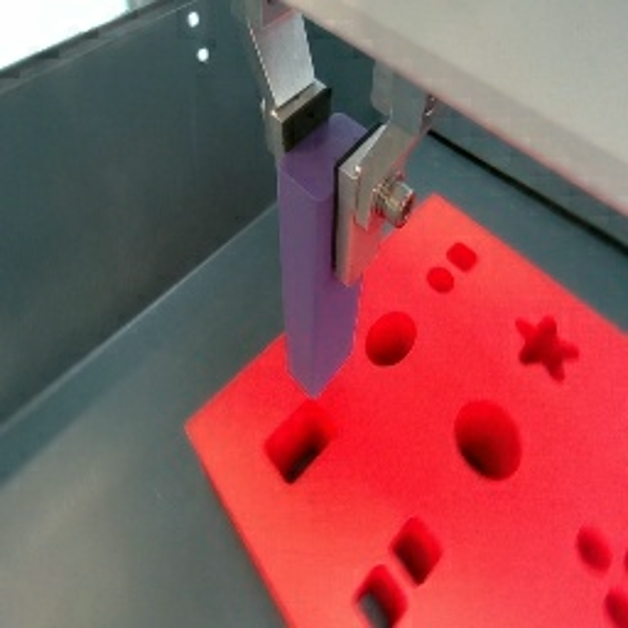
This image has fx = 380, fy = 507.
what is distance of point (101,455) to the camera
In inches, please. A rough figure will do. Approx. 10 inches.
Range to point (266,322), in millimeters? Approx. 311 millimeters.
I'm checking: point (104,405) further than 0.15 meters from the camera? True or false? True.
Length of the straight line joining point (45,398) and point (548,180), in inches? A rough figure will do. Approx. 18 inches.
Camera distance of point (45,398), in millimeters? Approx. 283 millimeters.
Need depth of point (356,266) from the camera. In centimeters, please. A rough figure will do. Approx. 14 centimeters.
